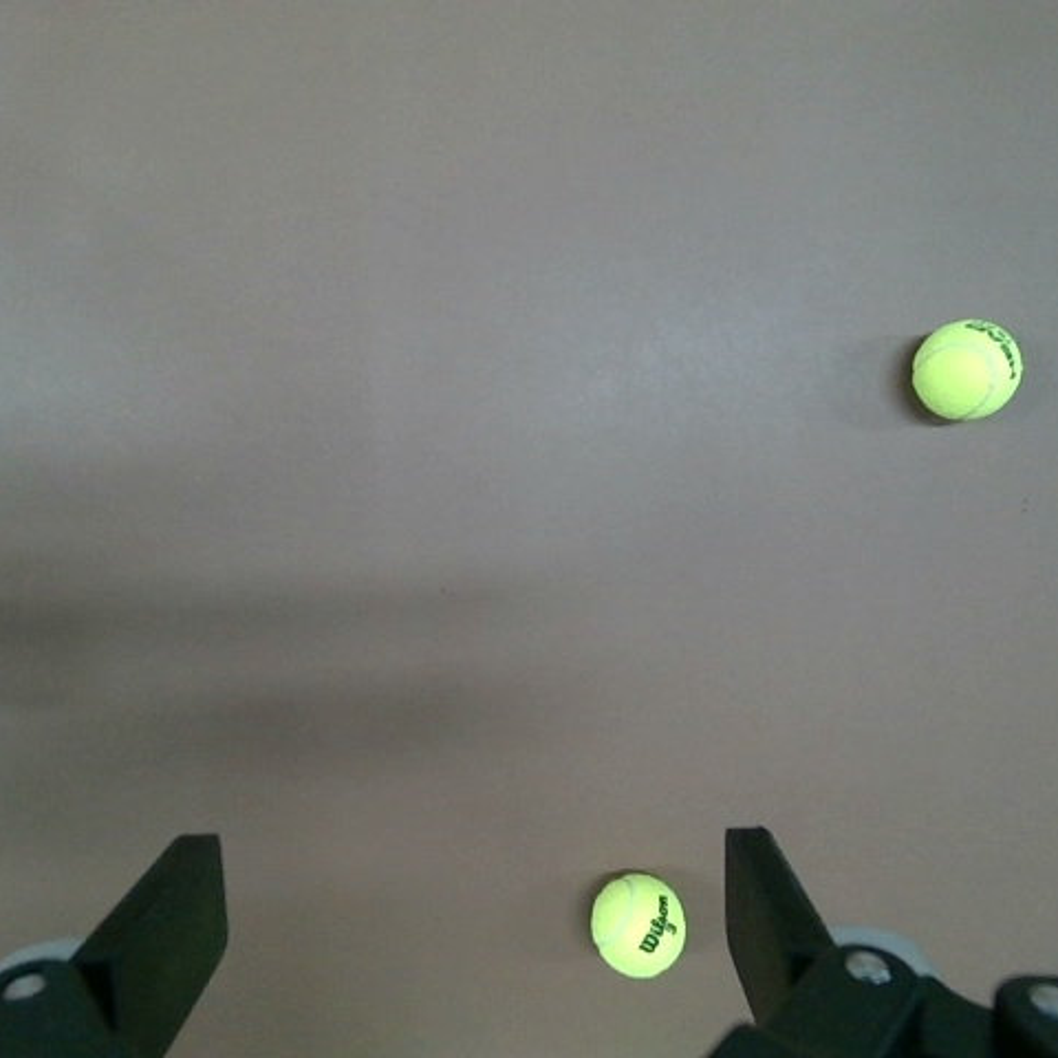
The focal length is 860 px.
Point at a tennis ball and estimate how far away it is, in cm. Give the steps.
Location: (970, 358)
Edges: (967, 320), (967, 419)
Span in the image = 419 - 320 = 99 px
True span ≈ 6.5 cm
Distance from the camera = focal length · true span / span in the image = 860 · 6.5 / 99 = 56.5 cm
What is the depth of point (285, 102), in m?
0.603
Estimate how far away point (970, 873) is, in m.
0.645
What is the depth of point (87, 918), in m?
0.662
